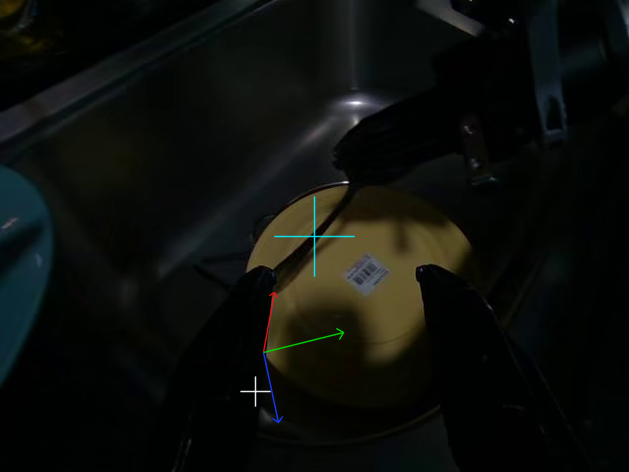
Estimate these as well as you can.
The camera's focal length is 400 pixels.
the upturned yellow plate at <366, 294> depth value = 33.9 centimetres
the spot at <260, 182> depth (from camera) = 52.7 centimetres
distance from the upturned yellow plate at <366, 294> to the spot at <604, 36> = 23.3 centimetres
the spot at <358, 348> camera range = 31.4 centimetres
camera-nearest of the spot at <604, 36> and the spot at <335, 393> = the spot at <604, 36>
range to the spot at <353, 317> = 32.9 centimetres
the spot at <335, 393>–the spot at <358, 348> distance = 3.8 centimetres
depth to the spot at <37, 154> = 31.9 centimetres
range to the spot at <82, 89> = 34.8 centimetres
